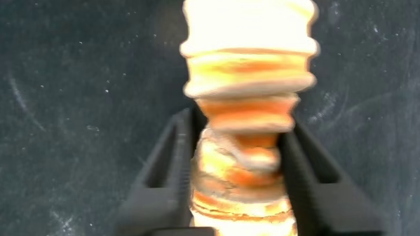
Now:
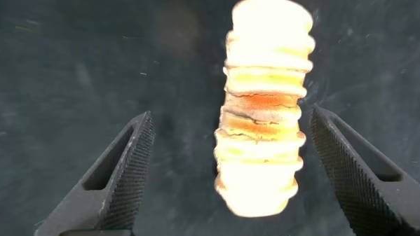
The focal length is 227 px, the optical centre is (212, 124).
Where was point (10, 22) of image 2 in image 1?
out of view
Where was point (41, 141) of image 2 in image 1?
out of view
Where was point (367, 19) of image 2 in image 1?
[401, 12]
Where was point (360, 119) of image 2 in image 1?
[385, 135]
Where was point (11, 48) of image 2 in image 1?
out of view
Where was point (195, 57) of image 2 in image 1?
[178, 66]
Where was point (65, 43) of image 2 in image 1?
out of view
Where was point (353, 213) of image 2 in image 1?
on the gripper
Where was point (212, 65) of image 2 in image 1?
hidden
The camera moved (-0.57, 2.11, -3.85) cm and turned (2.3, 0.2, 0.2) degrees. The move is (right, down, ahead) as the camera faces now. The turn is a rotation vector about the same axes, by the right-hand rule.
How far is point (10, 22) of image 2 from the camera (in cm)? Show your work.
In image 1: out of view, so can't triangulate
Depth by eye ≈ 11.6 cm
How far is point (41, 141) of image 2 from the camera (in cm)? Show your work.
In image 1: out of view, so can't triangulate
Depth by eye ≈ 13.0 cm
